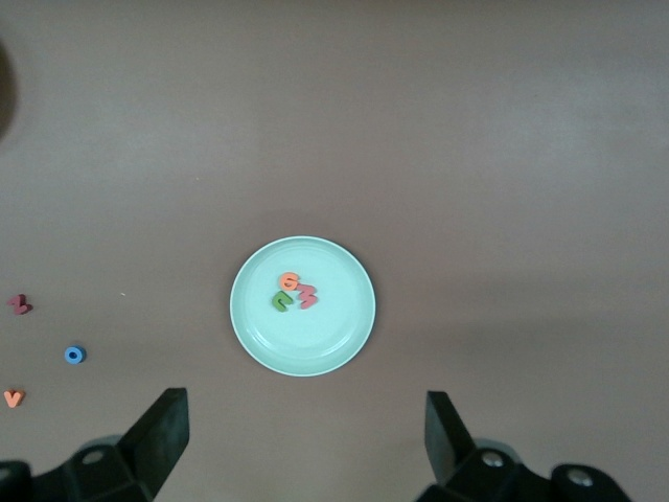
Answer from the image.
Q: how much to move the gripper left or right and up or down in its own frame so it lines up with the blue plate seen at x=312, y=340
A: 2.1cm to the left / 11.4cm down.
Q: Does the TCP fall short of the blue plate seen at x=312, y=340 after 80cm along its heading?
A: No.
